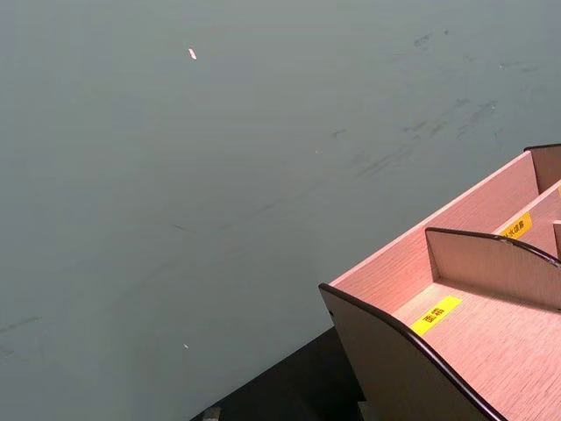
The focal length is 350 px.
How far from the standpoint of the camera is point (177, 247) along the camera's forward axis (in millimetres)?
376

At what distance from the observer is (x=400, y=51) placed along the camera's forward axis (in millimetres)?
412

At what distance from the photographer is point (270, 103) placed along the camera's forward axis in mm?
376

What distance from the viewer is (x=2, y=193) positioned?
1.035 feet

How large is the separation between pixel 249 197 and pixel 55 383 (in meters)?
0.285

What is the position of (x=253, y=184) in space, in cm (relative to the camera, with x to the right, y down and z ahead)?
(-3.2, -2.3, 38.8)

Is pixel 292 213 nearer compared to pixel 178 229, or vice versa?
pixel 178 229

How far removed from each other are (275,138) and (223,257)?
14.7cm

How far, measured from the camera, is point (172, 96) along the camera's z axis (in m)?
0.345

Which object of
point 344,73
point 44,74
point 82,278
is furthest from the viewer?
point 344,73

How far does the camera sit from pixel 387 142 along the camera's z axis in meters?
0.430

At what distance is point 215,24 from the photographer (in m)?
0.344

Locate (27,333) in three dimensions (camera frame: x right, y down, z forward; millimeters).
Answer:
(-257, 130, 345)

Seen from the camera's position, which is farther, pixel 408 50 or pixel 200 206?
pixel 408 50

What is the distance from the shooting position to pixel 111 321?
369 millimetres

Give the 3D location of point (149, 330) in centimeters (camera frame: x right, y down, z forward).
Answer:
(-14.8, 13.9, 38.3)

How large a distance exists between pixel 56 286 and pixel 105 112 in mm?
181

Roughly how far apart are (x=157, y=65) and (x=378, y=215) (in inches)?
12.15

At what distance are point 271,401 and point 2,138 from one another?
1.216 feet

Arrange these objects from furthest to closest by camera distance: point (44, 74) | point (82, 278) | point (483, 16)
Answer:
point (483, 16), point (82, 278), point (44, 74)

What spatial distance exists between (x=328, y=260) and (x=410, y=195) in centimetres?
14.0

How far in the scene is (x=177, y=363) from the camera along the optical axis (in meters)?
0.401

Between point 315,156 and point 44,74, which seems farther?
point 315,156
